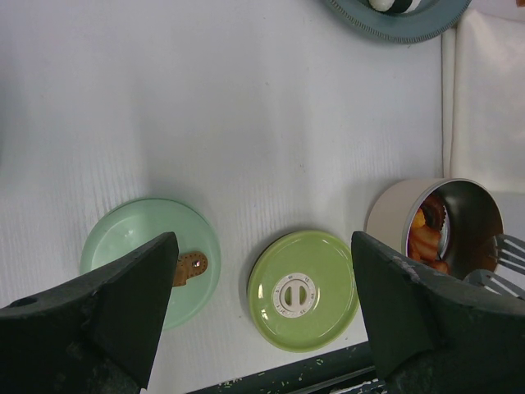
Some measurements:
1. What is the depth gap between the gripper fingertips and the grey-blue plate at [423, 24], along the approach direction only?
25.1 centimetres.
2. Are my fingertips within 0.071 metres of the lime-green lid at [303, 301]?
No.
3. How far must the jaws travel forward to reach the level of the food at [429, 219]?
11.1 centimetres.
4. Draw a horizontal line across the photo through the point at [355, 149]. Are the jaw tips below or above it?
Below.
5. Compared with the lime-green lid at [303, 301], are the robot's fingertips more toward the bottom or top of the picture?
Top.
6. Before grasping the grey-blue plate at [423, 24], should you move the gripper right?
Yes.
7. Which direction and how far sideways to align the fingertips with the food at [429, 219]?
Right by 17.2 centimetres.
